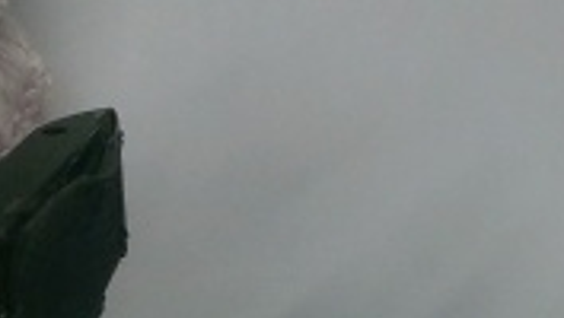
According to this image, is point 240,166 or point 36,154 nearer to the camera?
point 36,154

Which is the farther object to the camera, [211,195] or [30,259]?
[211,195]

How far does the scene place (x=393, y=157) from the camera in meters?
0.169

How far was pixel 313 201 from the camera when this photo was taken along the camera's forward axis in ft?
0.524

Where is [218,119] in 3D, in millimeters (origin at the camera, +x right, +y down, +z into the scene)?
(-15, -10, 169)

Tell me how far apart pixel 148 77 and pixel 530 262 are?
0.101 m

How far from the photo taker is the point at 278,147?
166mm

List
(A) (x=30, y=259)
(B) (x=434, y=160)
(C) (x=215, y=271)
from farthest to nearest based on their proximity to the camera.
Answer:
(B) (x=434, y=160), (C) (x=215, y=271), (A) (x=30, y=259)

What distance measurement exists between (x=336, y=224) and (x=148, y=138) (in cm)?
4.8

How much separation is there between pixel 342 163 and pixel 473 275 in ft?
0.128

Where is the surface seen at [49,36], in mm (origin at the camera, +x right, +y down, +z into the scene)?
(-60, -32, 177)

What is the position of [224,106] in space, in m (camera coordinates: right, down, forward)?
(-0.014, -0.013, 0.171)

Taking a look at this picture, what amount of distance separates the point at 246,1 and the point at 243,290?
0.277ft

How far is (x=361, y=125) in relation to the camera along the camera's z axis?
172 millimetres

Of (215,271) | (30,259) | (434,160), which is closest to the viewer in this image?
(30,259)

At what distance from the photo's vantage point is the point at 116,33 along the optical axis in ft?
0.589

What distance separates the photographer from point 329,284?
5.88 inches

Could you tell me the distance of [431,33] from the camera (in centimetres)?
19.2

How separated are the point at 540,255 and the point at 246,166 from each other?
70 mm

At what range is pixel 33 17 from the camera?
7.07 inches

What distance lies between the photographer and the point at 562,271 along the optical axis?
157 mm

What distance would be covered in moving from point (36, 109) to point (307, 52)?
0.249 ft

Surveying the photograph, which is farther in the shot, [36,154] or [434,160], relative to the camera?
[434,160]
